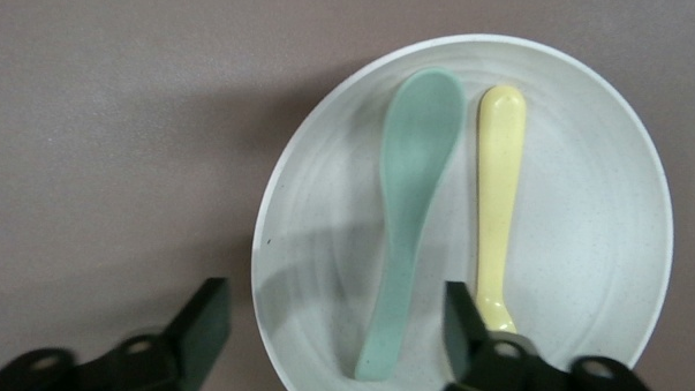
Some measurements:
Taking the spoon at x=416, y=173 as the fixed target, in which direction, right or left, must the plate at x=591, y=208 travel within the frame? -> left
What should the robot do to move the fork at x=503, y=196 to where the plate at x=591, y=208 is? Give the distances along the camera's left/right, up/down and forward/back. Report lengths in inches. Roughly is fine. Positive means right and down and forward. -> (2, 0, 1)
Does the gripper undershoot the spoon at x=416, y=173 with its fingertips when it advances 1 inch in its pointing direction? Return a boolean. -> true
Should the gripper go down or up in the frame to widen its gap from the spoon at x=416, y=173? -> down
